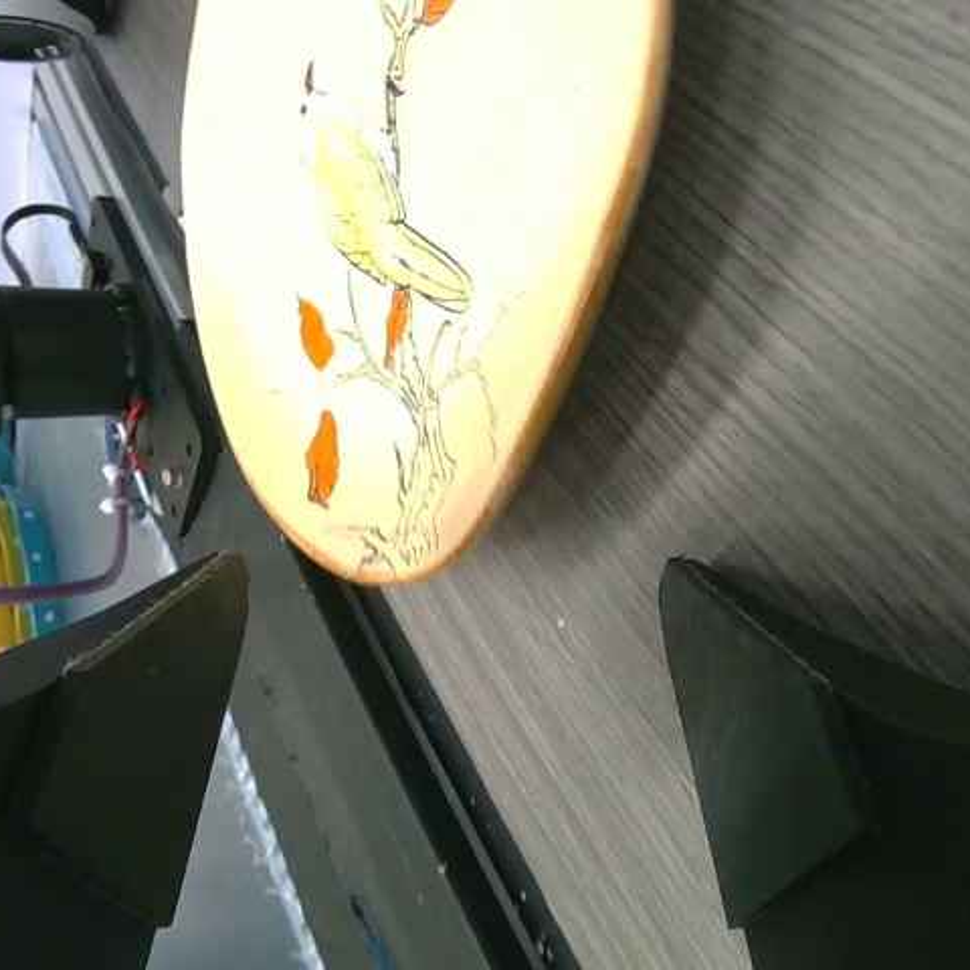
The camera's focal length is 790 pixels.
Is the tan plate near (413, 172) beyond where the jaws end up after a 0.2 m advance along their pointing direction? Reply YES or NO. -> NO
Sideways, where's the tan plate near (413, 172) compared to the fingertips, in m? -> 0.010 m left to line up with the tan plate near (413, 172).
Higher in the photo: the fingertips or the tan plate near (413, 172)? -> In the photo, the tan plate near (413, 172) appears higher than the fingertips.
